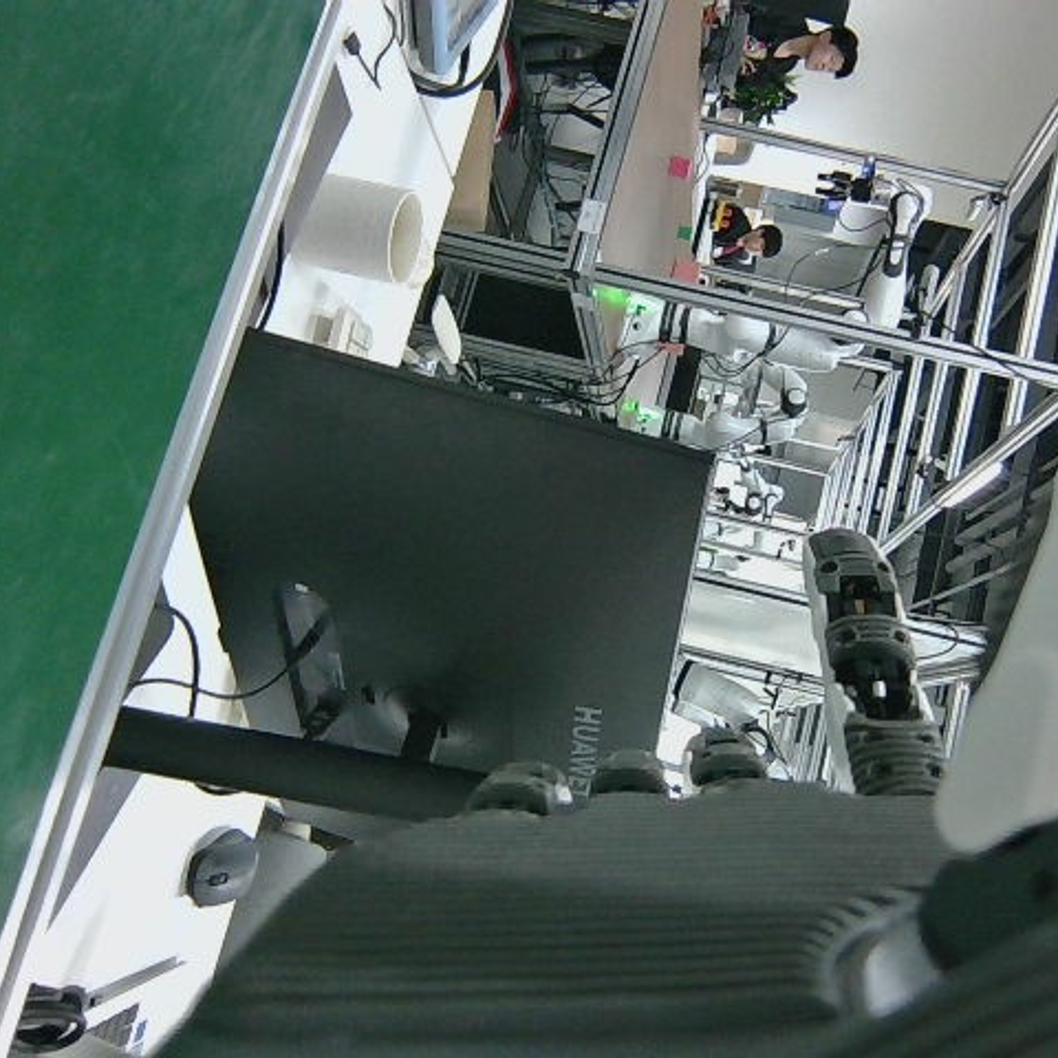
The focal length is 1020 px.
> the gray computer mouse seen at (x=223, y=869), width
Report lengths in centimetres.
8.2 cm
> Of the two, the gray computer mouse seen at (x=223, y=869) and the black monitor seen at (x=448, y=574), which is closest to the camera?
the black monitor
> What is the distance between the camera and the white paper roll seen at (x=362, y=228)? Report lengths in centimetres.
86.8 cm
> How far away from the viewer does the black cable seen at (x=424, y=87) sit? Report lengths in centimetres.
108.5 cm
